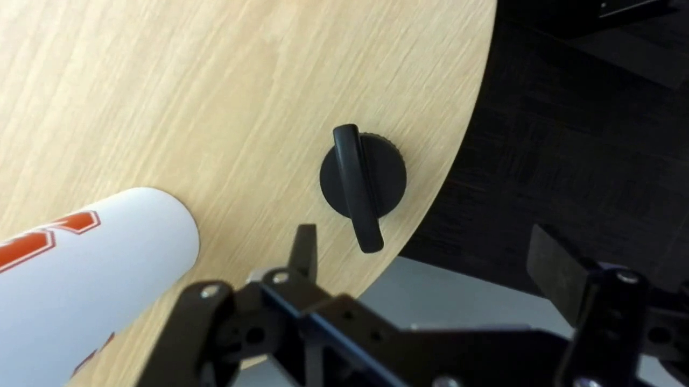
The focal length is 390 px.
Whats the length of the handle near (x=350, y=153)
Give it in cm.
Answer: approx. 9.1 centimetres
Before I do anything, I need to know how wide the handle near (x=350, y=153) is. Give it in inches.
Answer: approx. 0.7 inches
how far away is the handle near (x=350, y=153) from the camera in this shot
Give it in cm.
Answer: approx. 26.0 centimetres
